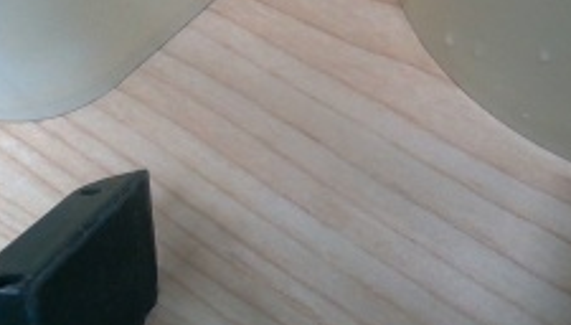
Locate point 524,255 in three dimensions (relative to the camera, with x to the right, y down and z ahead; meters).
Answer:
(0.045, 0.018, 0.101)

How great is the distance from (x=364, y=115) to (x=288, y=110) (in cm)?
1.6

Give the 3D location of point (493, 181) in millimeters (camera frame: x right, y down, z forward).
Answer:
(42, 4, 109)

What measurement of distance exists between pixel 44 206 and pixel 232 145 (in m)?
0.039

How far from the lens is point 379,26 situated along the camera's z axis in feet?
0.426

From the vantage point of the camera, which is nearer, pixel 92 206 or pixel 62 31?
pixel 92 206

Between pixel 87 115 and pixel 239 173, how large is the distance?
3.7 centimetres

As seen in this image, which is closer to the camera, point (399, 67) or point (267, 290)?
point (267, 290)

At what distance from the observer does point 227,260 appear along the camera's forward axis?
10.5cm

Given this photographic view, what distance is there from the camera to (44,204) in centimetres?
11.3

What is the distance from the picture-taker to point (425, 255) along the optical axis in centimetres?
10.2

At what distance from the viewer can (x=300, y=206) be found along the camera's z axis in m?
0.109

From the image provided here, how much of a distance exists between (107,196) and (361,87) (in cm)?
6.3

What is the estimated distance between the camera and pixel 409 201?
10.8cm

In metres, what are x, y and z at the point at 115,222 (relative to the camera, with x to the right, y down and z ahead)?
(-0.023, 0.008, 0.078)

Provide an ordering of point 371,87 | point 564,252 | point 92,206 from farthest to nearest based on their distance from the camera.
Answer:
point 371,87 > point 564,252 > point 92,206

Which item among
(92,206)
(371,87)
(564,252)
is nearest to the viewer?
(92,206)

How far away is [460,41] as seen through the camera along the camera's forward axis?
0.362 ft

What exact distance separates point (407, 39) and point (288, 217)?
52mm

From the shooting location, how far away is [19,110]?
4.66 inches

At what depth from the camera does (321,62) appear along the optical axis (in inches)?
4.95

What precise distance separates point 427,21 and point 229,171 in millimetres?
53
